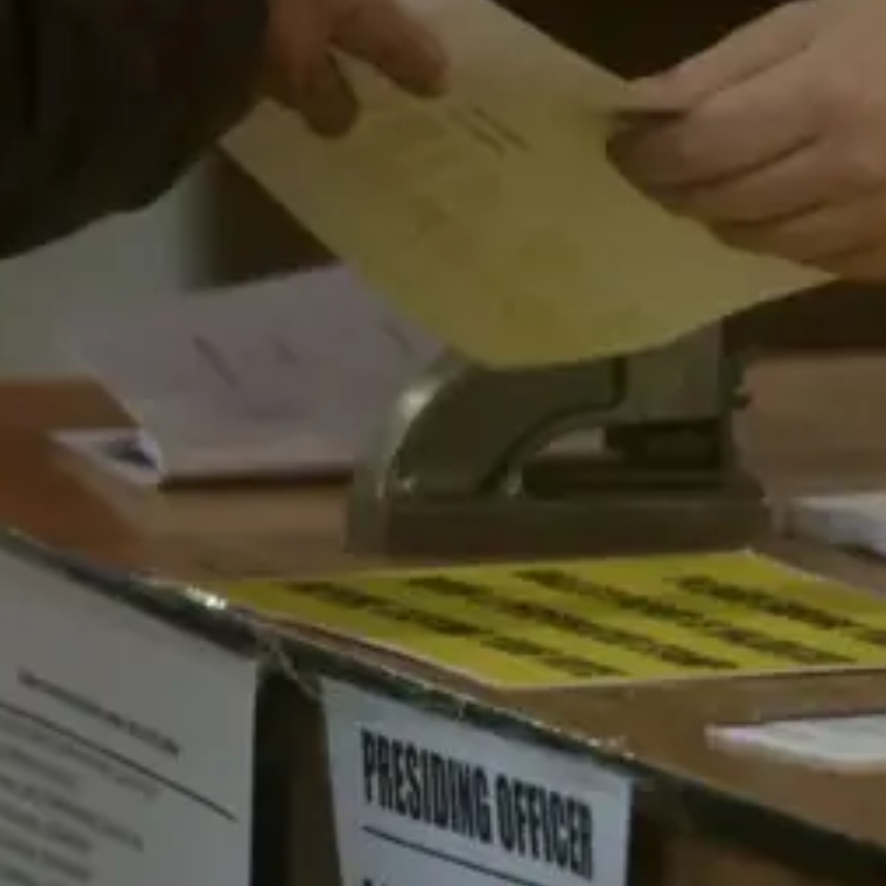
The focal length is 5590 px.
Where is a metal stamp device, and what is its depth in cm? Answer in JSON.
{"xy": [562, 460], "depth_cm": 222.6}
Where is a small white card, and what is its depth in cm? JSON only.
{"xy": [873, 740], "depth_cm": 180.7}
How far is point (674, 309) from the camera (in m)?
2.126
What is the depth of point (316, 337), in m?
2.482
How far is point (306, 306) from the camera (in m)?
2.499
